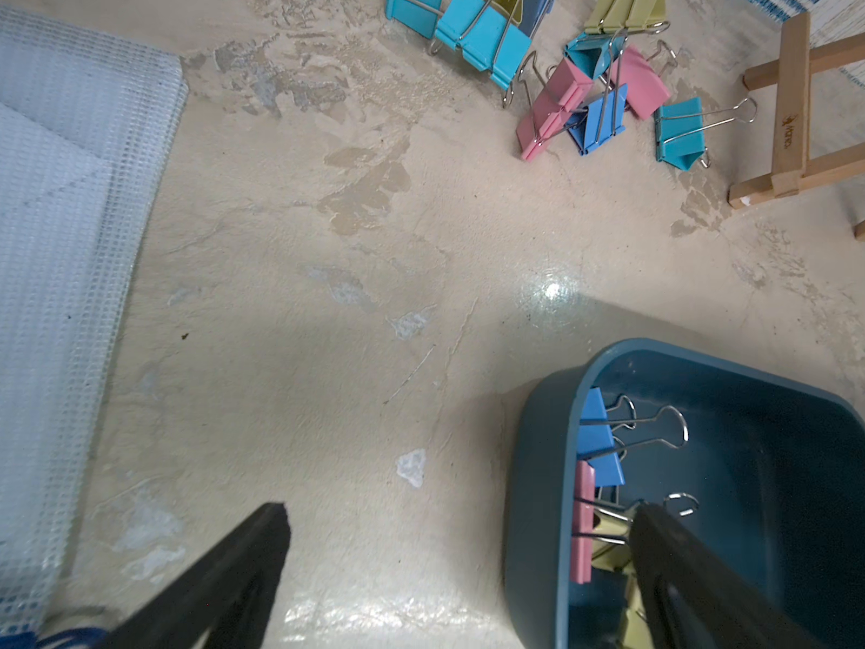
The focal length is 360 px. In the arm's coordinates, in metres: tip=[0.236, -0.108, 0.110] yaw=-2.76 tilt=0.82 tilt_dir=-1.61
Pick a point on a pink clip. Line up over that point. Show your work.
Pink clip: at (580, 571)
Going straight down, the gripper lands at: (389, 472)
Gap right in the picture ≈ 0.082 m
Gap up in the picture ≈ -0.040 m
Picture right, in the arm's axes = (cos(yaw), sin(yaw)) = (cos(-2.76), sin(-2.76)) = (-0.928, -0.372)
Picture up, in the arm's axes = (-sin(yaw), cos(yaw)) = (0.372, -0.928)
Move = gap right × picture right + gap up × picture up = 0.082 × (-0.928, -0.372) + (-0.040) × (0.372, -0.928) = (-0.091, 0.007) m
Goal = tip + move = (0.236, -0.108) + (-0.091, 0.007) = (0.145, -0.101) m
Distance to move = √((-0.091)² + 0.007²) = 0.091 m
Lined up before moving (within 0.02 m)? 0.091 ≥ 0.02, so no
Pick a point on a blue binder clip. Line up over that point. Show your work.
Blue binder clip: at (681, 127)
Going straight down, the gripper lands at: (389, 472)
Gap right in the picture ≈ 0.228 m
Gap up in the picture ≈ 0.245 m
Picture right, in the arm's axes = (cos(yaw), sin(yaw)) = (cos(-2.76), sin(-2.76)) = (-0.928, -0.372)
Picture up, in the arm's axes = (-sin(yaw), cos(yaw)) = (0.372, -0.928)
Move = gap right × picture right + gap up × picture up = 0.228 × (-0.928, -0.372) + 0.245 × (0.372, -0.928) = (-0.120, -0.312) m
Goal = tip + move = (0.236, -0.108) + (-0.120, -0.312) = (0.116, -0.420) m
Distance to move = √((-0.120)² + (-0.312)²) = 0.334 m
Lined up before moving (within 0.02 m)? 0.334 ≥ 0.02, so no
